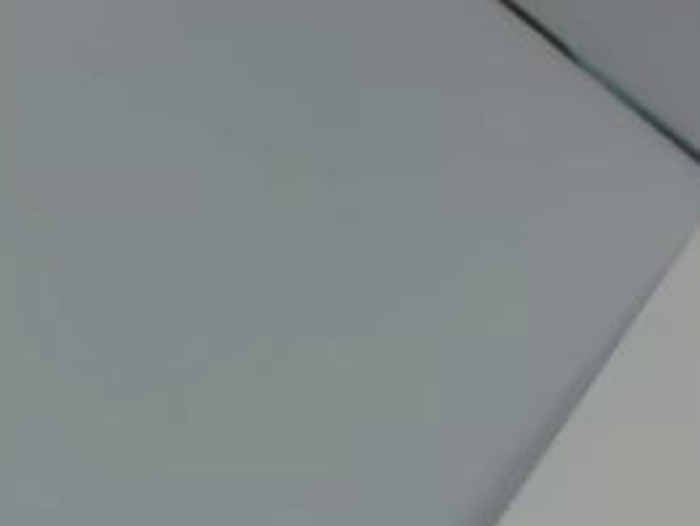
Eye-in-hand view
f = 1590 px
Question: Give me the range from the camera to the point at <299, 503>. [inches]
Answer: 31.1

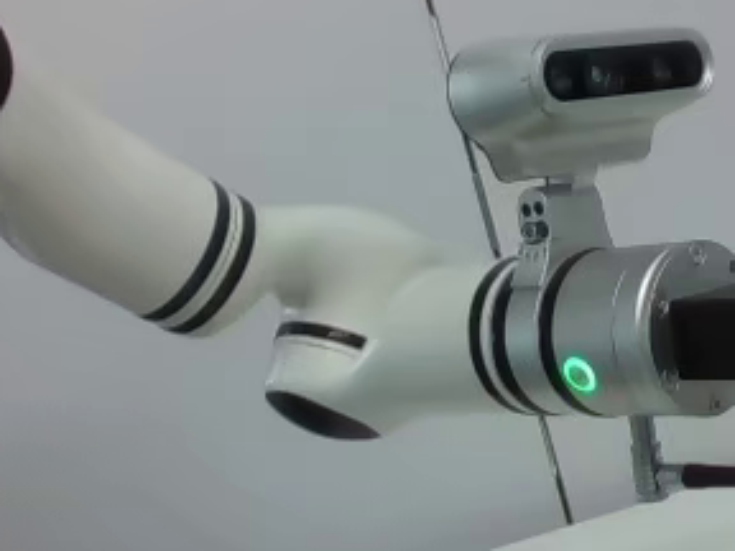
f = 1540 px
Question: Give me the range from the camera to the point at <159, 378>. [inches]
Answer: 34.9

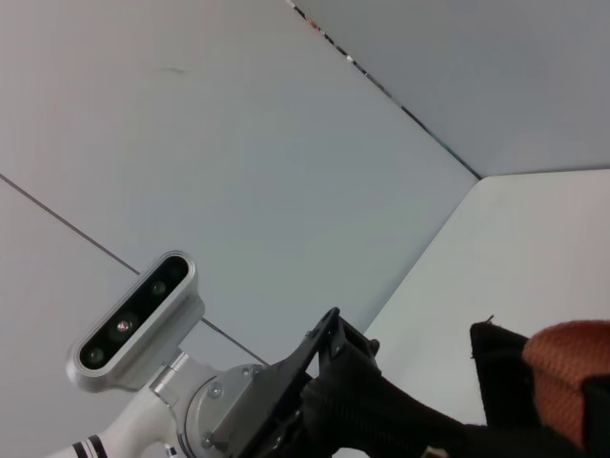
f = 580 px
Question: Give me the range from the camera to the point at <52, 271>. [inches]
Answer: 27.8

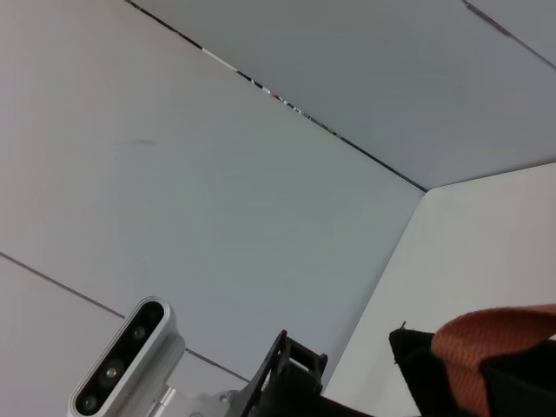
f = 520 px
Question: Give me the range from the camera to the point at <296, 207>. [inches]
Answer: 32.0

